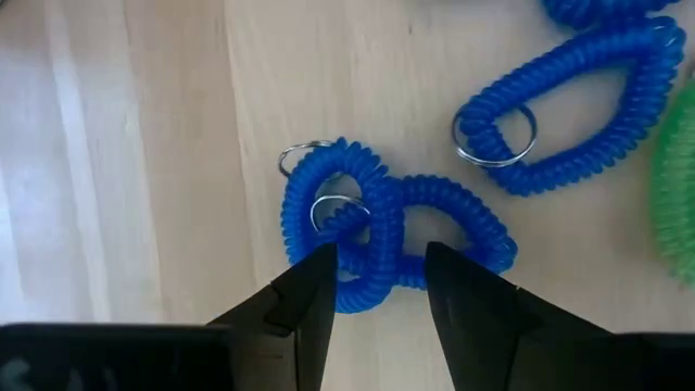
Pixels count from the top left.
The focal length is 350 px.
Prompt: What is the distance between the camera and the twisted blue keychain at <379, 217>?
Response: 0.111 m

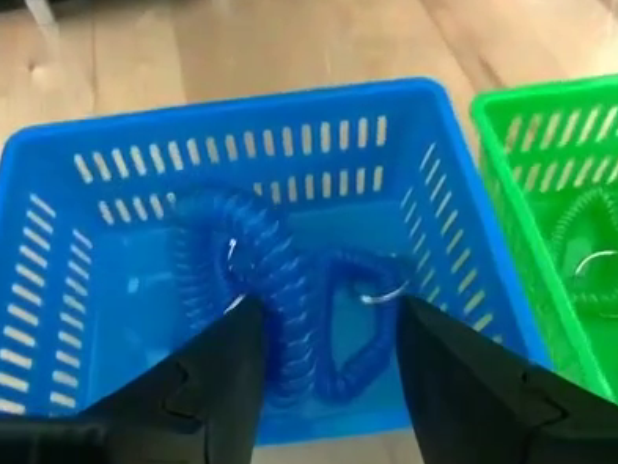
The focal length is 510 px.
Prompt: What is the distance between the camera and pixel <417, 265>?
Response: 0.194 m

